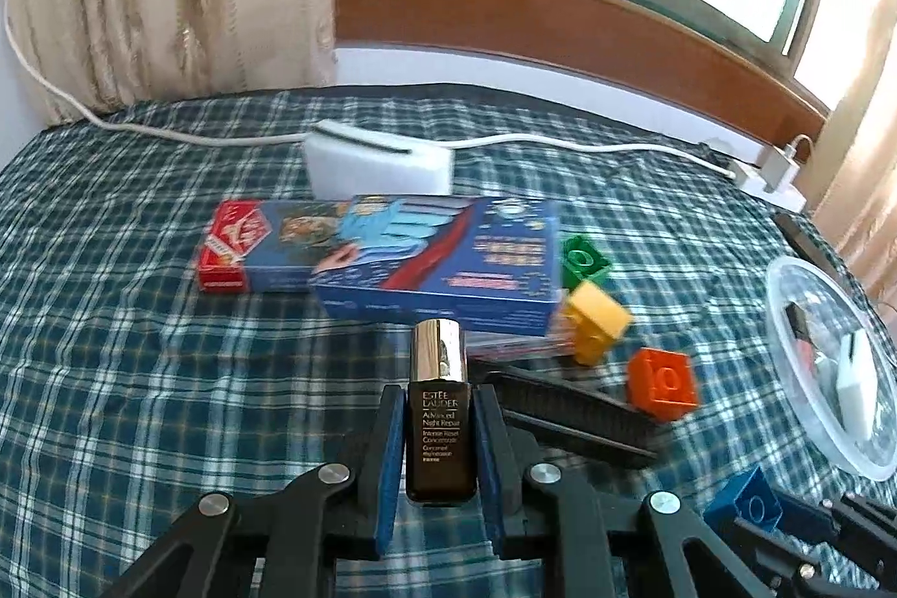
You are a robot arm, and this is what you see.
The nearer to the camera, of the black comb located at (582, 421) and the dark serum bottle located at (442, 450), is the dark serum bottle.
